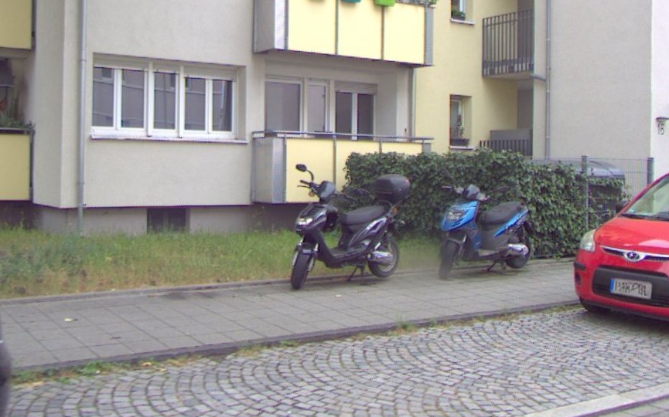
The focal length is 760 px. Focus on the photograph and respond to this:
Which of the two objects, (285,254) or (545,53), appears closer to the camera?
(285,254)

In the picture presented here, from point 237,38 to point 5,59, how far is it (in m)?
4.58

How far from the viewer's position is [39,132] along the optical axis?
12844 mm

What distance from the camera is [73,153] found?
12282 mm

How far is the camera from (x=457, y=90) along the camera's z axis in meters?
18.2

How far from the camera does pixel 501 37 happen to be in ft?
61.5

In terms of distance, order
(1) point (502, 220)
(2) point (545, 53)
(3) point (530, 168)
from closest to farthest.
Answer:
(1) point (502, 220)
(3) point (530, 168)
(2) point (545, 53)

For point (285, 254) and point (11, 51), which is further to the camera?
point (11, 51)

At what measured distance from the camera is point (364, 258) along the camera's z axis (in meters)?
9.22

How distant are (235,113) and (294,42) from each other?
173cm

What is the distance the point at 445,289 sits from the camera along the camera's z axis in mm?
8647

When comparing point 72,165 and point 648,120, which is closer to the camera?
point 72,165

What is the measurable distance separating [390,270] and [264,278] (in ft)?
5.70

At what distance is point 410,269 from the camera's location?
9670 mm

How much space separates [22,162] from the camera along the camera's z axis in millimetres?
13441

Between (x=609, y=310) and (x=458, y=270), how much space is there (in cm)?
212

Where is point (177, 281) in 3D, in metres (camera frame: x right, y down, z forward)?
(-1.69, 0.76, 8.09)

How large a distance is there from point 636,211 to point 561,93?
8.73 metres

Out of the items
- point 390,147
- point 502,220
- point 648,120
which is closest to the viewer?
point 502,220

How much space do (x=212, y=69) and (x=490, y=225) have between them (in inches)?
256

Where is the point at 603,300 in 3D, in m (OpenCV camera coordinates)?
(2.74, 0.90, 8.50)

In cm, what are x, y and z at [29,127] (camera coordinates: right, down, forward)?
(-557, -140, 1326)

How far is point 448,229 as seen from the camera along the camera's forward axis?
10098 mm
